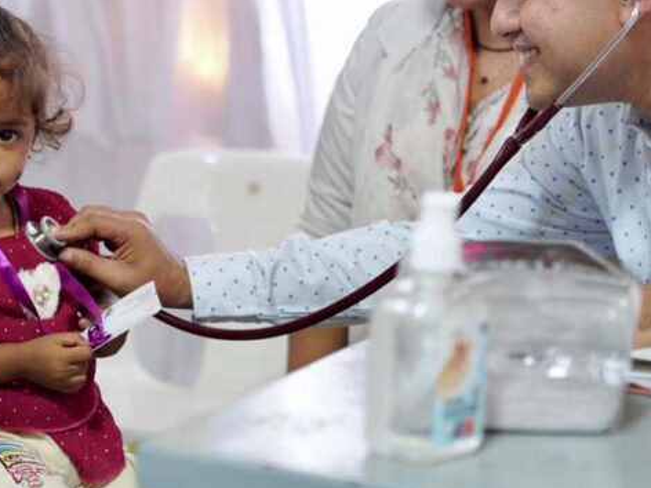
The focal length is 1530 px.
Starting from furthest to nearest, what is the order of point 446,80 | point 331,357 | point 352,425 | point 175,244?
point 175,244 → point 446,80 → point 331,357 → point 352,425

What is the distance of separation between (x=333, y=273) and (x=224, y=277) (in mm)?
147

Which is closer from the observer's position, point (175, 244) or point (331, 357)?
point (331, 357)

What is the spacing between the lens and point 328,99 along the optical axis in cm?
312

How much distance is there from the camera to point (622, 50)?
72.5 inches

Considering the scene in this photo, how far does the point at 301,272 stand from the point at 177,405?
115 centimetres

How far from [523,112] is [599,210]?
1.42 feet

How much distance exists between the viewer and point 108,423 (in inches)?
77.8

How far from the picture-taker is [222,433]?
1.21 m

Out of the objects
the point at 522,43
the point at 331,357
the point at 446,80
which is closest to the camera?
the point at 331,357

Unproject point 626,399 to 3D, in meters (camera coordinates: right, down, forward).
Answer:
(0.27, 0.14, 1.42)

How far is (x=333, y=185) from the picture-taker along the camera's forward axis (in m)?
2.83

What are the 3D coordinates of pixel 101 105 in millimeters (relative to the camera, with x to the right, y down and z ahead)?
(-544, -336, 3671)

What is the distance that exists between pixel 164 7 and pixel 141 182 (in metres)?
0.44

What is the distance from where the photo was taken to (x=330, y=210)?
282cm

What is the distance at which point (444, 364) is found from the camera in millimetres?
1138

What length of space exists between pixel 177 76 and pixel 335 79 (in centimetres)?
55

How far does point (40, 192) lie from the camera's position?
2097mm

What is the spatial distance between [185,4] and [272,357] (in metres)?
0.96

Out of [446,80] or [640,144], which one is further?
[446,80]

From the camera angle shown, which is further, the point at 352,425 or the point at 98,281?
the point at 98,281

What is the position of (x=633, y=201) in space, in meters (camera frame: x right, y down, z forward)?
(0.39, -0.05, 1.97)

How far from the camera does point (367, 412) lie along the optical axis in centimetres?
119
